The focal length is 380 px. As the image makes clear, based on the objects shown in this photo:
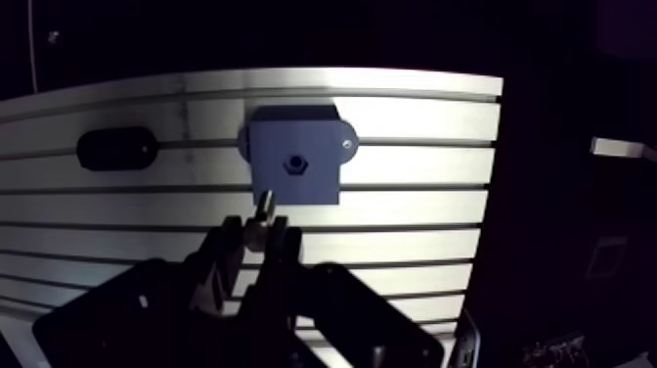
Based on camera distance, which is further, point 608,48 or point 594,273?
point 594,273

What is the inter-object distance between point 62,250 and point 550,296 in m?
2.133

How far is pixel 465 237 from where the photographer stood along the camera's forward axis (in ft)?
1.391

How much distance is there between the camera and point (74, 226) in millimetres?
406

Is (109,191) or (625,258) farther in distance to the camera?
(625,258)

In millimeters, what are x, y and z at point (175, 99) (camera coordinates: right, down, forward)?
(-152, -97, 352)

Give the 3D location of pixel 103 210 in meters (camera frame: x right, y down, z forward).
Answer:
(-0.267, 0.020, 0.395)

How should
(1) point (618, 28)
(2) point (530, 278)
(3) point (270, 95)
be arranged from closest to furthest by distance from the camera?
1. (3) point (270, 95)
2. (1) point (618, 28)
3. (2) point (530, 278)

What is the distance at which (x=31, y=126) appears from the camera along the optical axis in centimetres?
34.7

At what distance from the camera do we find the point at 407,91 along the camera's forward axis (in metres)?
0.360

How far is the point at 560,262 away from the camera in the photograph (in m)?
1.653

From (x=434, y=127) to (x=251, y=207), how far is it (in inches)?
8.29

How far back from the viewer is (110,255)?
0.419 meters

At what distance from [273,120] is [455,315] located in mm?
363

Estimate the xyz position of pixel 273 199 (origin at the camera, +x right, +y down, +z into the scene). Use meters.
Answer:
(-0.028, 0.003, 0.203)

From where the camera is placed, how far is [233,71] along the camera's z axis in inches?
13.41

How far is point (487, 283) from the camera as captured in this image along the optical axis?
5.476 ft

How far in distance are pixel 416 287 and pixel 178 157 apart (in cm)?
32.1

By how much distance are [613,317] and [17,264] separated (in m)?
2.916

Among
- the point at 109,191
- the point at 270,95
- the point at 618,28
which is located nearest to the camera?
the point at 270,95

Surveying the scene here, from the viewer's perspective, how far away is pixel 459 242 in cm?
42.6

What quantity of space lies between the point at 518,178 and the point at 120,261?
1513 millimetres

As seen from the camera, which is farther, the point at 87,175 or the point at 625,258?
the point at 625,258
